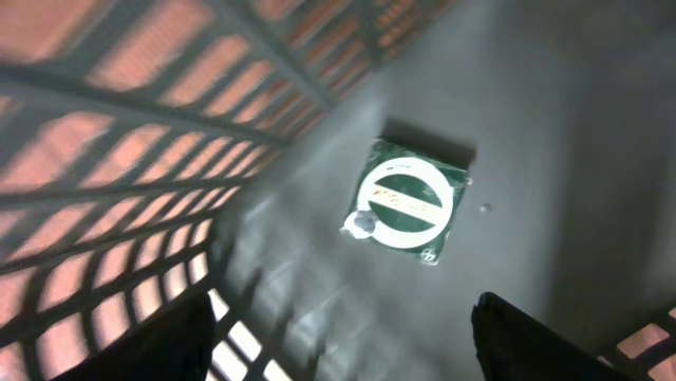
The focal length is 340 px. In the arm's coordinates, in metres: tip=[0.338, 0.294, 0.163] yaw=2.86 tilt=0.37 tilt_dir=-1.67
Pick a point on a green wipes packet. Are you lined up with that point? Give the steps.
Green wipes packet: at (412, 185)
Going straight down, the gripper lands at: (353, 226)
Gap right in the image ≈ 0.036 m
Gap up in the image ≈ 0.026 m
Image right, in the arm's axes = (cos(yaw), sin(yaw)) = (cos(2.86), sin(2.86)) = (-0.961, 0.278)
Image up, in the arm's axes = (-sin(yaw), cos(yaw)) = (-0.278, -0.961)
Move = gap right * image right + gap up * image up = 0.036 * (-0.961, 0.278) + 0.026 * (-0.278, -0.961) = (-0.042, -0.015) m
Goal = tip + move = (0.338, 0.294) + (-0.042, -0.015) = (0.296, 0.279) m
Length of the move = sqrt((-0.042)^2 + (-0.015)^2) = 0.045 m
Lined up (within 0.02 m)? 0.045 >= 0.02, so no
